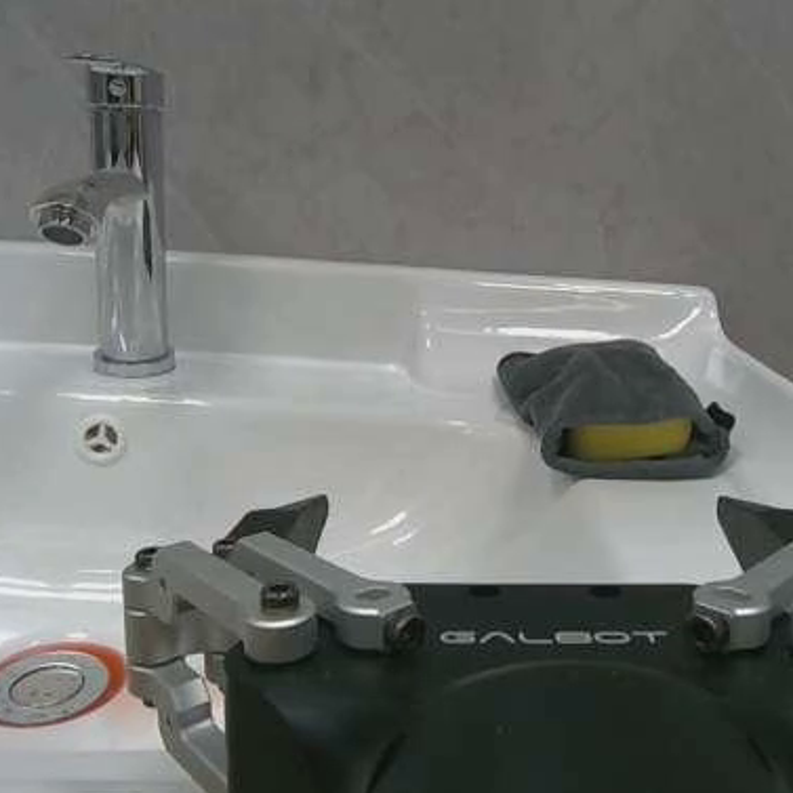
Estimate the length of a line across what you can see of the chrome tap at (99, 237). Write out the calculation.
Real span ≈ 19.5 cm
Endpoints: (93, 57), (105, 372)
Span in pixels = √((105 - 93)² + (372 - 57)²) = 315 px
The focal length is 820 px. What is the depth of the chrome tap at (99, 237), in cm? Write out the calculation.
Depth = focal length × real span / span in pixels = 820 × 19.5 / 315 = 50.8 cm
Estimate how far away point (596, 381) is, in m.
0.46
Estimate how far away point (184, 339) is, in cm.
58.2
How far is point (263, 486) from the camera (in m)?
0.50
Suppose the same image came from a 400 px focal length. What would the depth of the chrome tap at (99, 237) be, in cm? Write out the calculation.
Depth = focal length × real span / span in pixels = 400 × 19.5 / 315 = 24.8 cm
